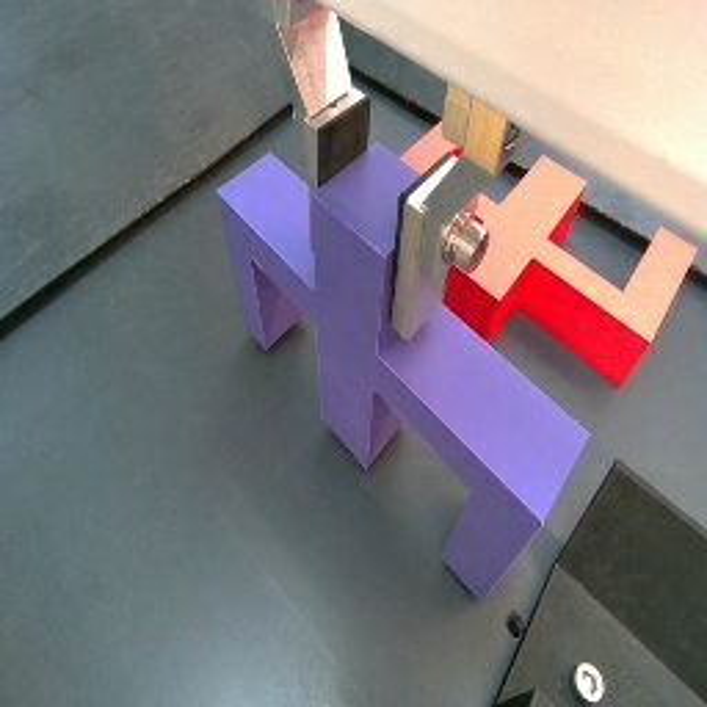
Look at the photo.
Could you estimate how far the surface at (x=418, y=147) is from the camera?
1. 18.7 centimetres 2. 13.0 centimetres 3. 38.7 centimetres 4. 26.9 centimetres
4
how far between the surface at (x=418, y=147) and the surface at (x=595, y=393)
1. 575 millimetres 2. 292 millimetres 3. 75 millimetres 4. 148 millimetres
4
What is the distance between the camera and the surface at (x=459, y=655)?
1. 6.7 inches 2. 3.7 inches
1
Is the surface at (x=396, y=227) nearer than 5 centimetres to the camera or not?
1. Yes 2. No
2
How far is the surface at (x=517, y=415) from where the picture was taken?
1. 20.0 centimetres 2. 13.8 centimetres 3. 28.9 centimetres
2
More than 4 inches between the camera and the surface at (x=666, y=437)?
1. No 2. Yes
2
